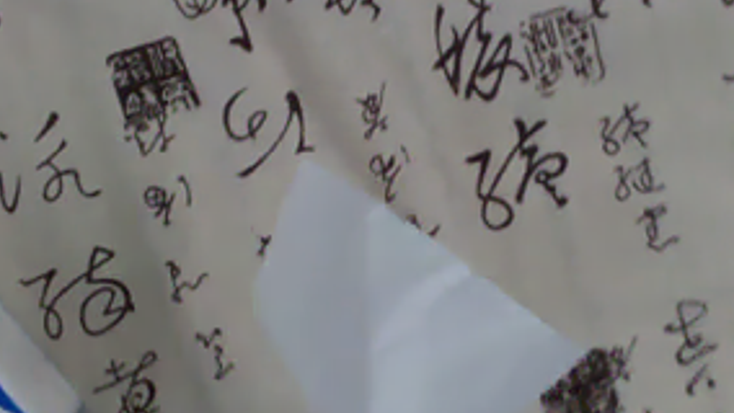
- What's the distance from my viewpoint to the spot at pixel 311,151?
- Estimated at 453 mm.
- Depth of the spot at pixel 40,174 from the viewer?
- 455 mm or so.
- the depth at the spot at pixel 572,225?
- I'd say 456 mm.
- Say the depth of the spot at pixel 391,86.
- It's roughly 451 mm from the lens.
- How far is the spot at pixel 40,174 to the spot at pixel 391,86?
- They're about 140 mm apart.
- Length of the straight line joining the spot at pixel 474,9 and the spot at pixel 161,303?
- roughly 167 mm
